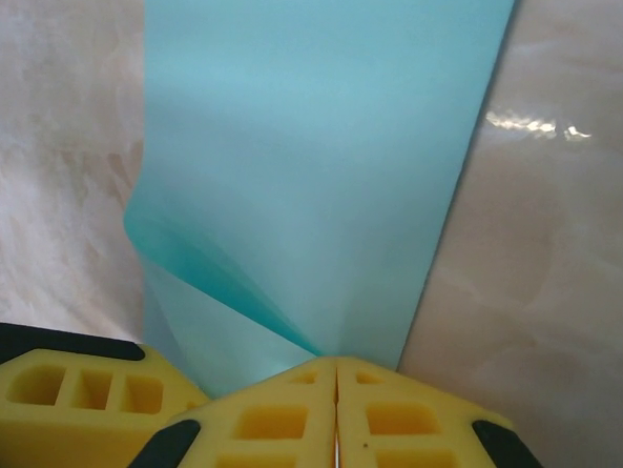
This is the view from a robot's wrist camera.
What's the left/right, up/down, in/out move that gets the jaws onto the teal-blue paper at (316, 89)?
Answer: 0cm to the left, 6cm up, 2cm forward
